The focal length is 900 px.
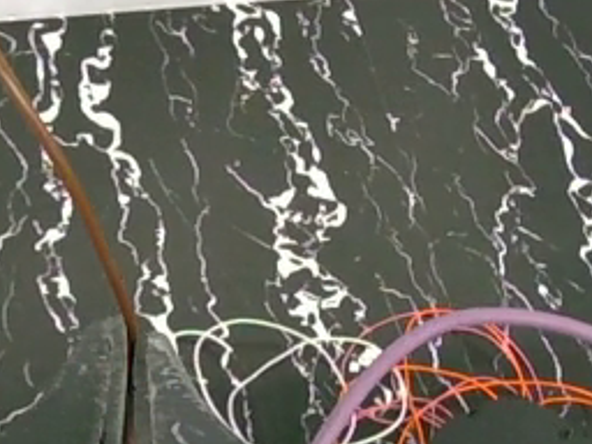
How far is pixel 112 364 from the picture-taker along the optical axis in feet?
0.391

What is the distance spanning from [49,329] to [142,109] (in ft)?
0.619

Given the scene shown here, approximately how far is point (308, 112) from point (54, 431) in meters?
0.610

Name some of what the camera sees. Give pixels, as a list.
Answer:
- thin brown cable [52,146]
- mauve hose [521,320]

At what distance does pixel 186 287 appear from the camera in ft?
1.963

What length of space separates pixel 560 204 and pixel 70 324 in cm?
36.3

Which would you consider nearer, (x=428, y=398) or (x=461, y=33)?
(x=428, y=398)

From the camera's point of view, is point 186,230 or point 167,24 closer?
point 186,230

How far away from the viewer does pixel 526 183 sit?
2.275 feet

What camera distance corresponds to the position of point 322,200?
2.147 ft

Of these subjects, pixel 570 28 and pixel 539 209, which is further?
pixel 570 28

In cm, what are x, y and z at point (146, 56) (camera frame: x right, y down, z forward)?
(-11.6, -12.8, 69.3)

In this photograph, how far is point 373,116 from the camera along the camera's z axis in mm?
701

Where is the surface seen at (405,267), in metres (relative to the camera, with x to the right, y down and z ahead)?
(0.073, 0.031, 0.638)

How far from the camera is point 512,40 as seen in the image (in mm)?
767

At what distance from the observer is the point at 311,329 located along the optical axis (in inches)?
23.65

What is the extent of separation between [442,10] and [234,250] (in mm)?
294

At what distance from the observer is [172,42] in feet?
2.312
